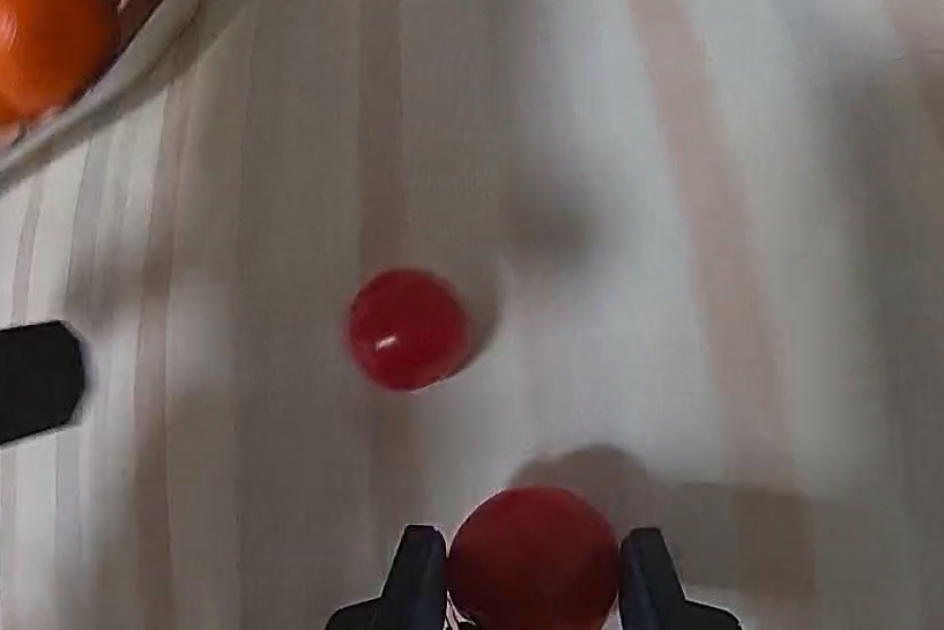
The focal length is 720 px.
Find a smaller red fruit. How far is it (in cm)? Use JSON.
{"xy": [406, 327], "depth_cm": 15.8}
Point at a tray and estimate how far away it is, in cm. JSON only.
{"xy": [153, 45], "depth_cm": 22.3}
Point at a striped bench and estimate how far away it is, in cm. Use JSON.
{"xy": [881, 274], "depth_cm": 13.8}
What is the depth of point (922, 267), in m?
0.14
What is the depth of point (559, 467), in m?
0.15
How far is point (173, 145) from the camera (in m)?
0.21
